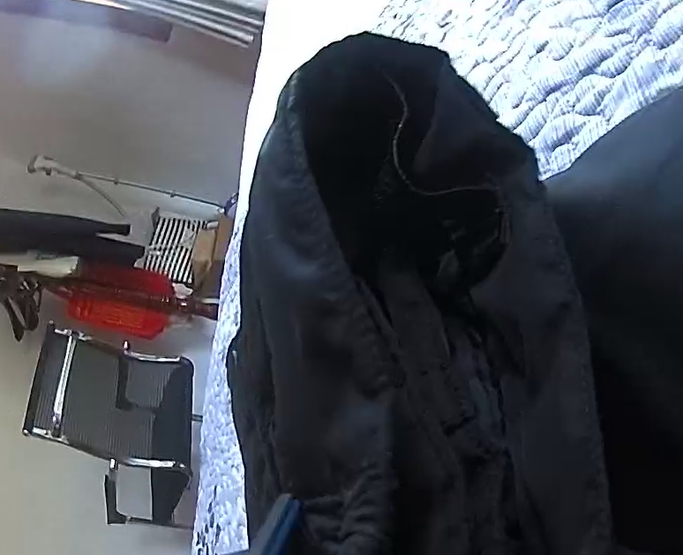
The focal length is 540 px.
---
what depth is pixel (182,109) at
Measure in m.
2.43
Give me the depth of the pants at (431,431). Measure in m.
0.10
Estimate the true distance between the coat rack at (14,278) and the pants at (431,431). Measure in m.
2.34
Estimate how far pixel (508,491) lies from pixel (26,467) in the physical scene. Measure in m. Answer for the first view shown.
2.42
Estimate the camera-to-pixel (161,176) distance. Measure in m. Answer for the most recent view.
2.72
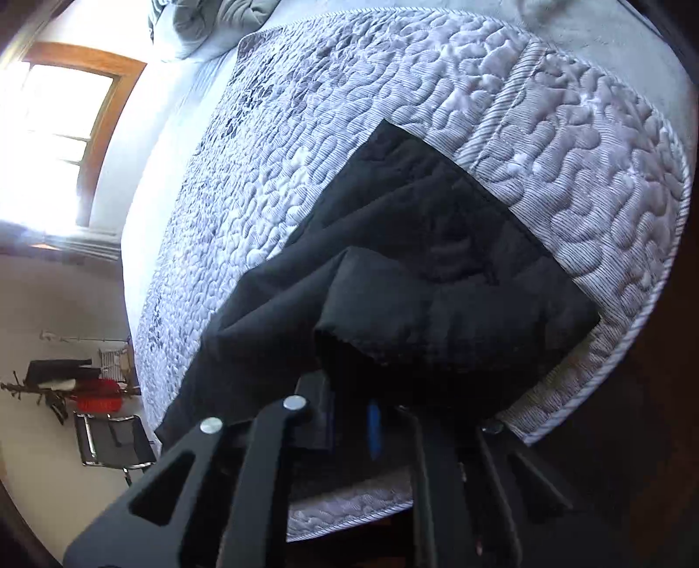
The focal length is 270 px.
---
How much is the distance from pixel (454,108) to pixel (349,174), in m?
0.09
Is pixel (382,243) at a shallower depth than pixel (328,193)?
Yes
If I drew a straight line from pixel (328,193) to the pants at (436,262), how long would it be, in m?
0.10
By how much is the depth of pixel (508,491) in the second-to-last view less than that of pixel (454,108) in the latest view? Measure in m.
0.04
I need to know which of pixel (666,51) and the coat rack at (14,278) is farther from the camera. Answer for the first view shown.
coat rack at (14,278)
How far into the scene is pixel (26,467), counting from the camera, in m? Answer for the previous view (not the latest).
1.94
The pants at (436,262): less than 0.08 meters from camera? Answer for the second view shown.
No
